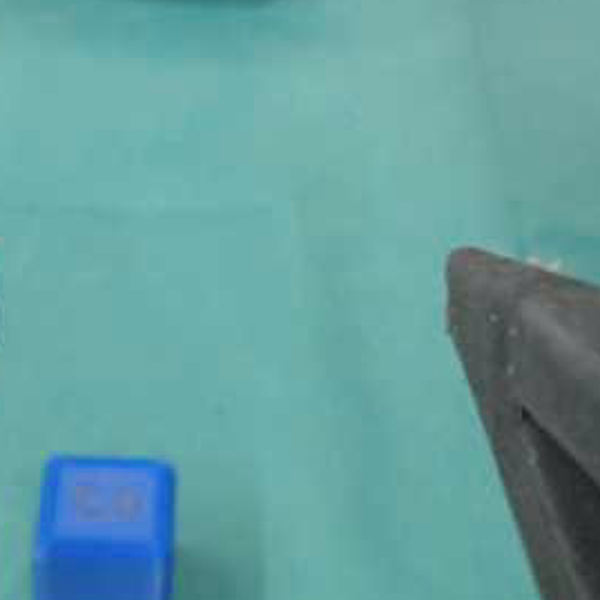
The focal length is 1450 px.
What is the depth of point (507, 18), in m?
0.72
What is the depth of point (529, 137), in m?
0.65
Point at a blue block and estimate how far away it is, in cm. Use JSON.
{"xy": [103, 567], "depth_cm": 41.0}
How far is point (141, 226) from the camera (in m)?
0.58
